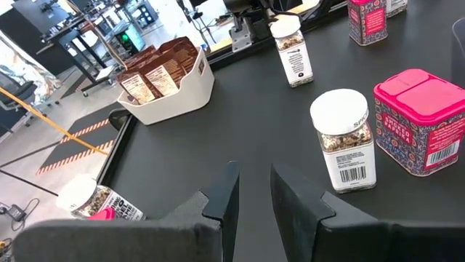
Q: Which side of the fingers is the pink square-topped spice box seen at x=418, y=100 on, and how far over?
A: 0.145 m to the right
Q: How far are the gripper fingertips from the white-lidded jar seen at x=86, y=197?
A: 0.253 m
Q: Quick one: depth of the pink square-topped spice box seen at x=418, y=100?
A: 0.196 m
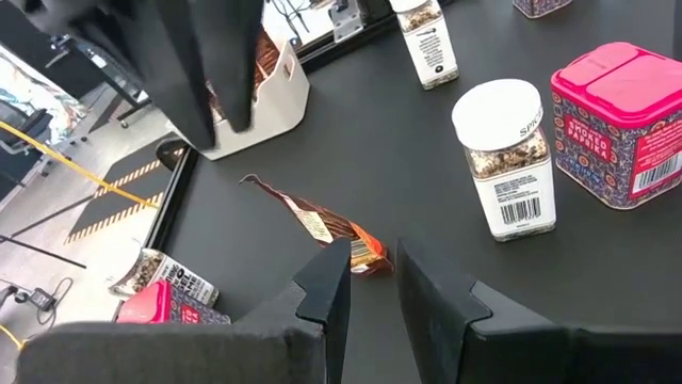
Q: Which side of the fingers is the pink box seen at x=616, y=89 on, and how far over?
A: 0.138 m to the right
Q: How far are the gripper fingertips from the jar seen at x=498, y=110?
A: 0.123 m
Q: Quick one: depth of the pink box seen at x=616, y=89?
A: 0.186 m
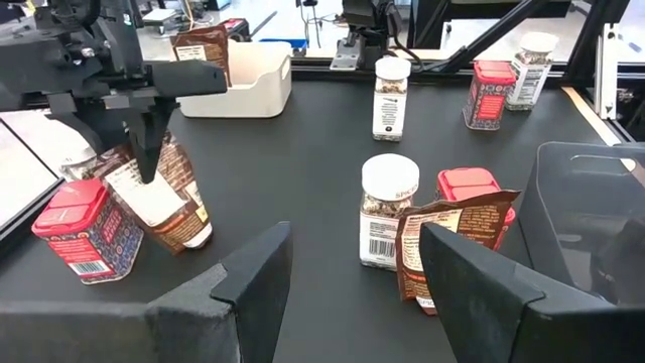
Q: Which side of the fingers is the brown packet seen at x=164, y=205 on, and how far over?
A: 0.159 m to the left
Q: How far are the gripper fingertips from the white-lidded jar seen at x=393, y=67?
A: 0.366 m
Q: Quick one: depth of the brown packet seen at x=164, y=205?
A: 0.301 m
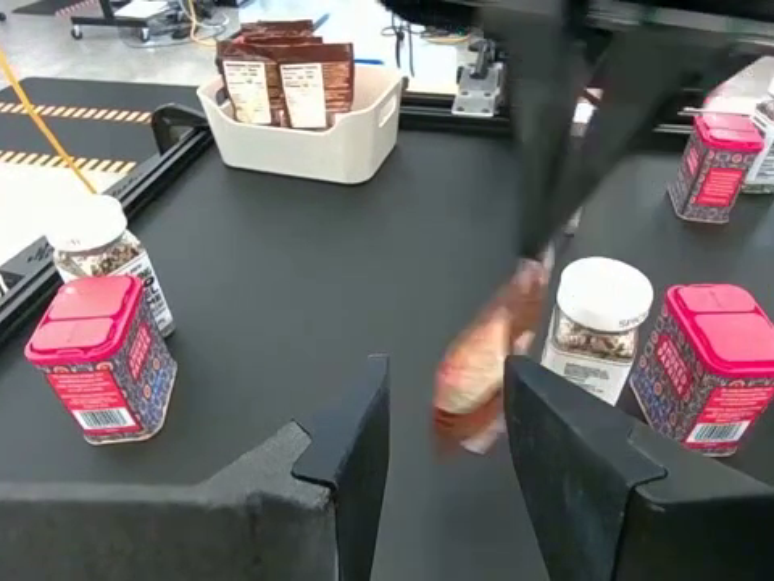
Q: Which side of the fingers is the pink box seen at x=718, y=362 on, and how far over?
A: 0.149 m to the right
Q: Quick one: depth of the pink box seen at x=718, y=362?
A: 0.259 m
